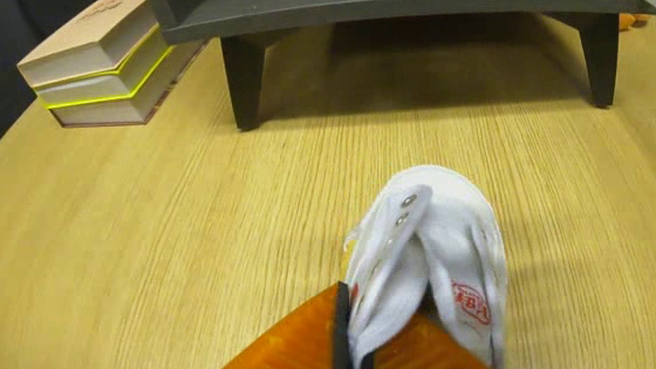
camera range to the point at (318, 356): 10.2 centimetres
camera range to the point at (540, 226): 20.6 centimetres
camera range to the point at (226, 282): 22.9 centimetres
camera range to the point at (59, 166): 35.5 centimetres
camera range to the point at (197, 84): 39.7 centimetres
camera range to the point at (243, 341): 20.0 centimetres
